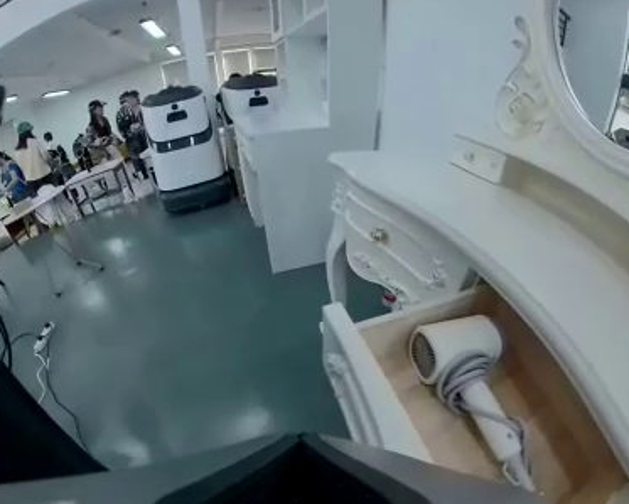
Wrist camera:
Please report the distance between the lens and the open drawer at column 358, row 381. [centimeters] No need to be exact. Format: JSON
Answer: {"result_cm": 20}
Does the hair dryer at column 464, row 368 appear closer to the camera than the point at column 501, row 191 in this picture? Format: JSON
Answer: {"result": true}
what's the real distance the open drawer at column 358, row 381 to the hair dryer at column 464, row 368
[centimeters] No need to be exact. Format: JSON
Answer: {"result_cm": 14}
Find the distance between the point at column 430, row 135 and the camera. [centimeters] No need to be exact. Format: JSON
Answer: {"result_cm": 89}
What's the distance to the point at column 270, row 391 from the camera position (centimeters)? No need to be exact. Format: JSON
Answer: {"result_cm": 91}
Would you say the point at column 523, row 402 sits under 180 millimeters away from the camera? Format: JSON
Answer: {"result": false}
